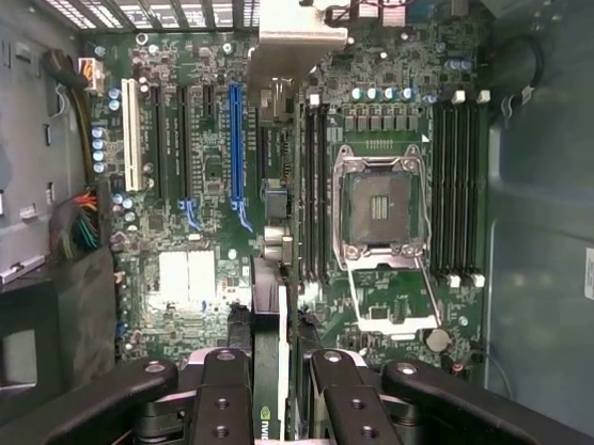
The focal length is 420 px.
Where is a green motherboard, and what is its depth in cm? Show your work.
Pixel: (184, 244)
Opposite edges: (111, 183), (483, 183)
Size in pixels = 483 − 111 = 372 px
Actual size ≈ 30.2 cm
Distance = focal length × actual size ÷ size in pixels = 420 × 30.2 ÷ 372 = 34.1 cm
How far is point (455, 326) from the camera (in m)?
0.356
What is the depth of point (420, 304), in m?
0.354
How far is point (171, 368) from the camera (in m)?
0.098
